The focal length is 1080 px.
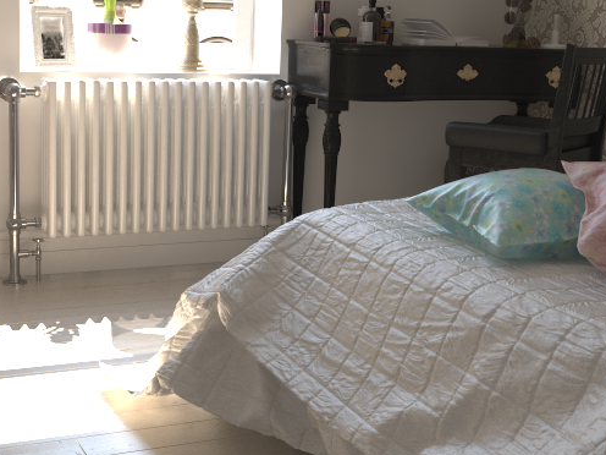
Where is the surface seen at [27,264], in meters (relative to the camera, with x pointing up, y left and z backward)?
(-0.13, 0.94, -3.68)

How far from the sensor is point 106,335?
10.1 ft

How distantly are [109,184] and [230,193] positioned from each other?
17.3 inches

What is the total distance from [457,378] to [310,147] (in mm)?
2452

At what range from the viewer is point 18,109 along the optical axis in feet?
11.8

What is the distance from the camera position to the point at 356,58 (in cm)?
365

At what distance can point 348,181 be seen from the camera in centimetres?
418

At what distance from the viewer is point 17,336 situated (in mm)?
3023

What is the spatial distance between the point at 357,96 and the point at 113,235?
3.24ft

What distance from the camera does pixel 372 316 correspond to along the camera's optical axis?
1.96m

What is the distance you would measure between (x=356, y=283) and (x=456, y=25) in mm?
2441

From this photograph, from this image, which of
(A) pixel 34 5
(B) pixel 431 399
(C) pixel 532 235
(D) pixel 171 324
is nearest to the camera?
(B) pixel 431 399

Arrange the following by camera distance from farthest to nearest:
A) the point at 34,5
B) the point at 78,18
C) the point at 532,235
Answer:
1. the point at 78,18
2. the point at 34,5
3. the point at 532,235

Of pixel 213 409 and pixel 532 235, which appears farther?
pixel 213 409

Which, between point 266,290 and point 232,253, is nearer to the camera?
point 266,290

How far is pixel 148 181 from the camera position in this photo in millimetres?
3660

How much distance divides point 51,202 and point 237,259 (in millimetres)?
1356

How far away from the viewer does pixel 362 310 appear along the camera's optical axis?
1997 mm

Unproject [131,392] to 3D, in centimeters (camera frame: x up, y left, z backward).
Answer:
(-37, 39, -245)

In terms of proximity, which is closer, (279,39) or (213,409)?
(213,409)

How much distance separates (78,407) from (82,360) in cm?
35

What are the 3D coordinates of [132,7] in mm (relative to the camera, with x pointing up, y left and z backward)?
(808, 628, -3939)

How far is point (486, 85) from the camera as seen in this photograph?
392 centimetres
